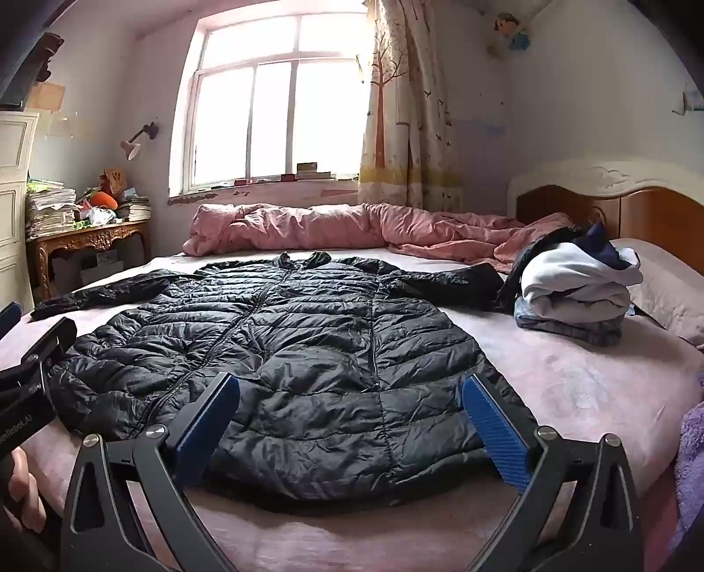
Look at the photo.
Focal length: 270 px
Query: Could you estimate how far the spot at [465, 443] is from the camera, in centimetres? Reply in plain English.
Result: The camera sees the spot at [465, 443] at a depth of 14.2 centimetres.
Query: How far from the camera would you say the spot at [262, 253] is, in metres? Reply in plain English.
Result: Along the camera's viewing axis, the spot at [262, 253] is 1.075 metres out.
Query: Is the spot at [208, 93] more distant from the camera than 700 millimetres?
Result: yes
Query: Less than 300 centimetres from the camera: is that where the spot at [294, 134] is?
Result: yes
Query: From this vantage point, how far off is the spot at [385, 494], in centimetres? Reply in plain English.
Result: The spot at [385, 494] lies at roughly 12.3 centimetres from the camera.
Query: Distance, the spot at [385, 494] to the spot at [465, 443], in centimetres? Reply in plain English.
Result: The segment joining the spot at [385, 494] and the spot at [465, 443] has a length of 5.9 centimetres.
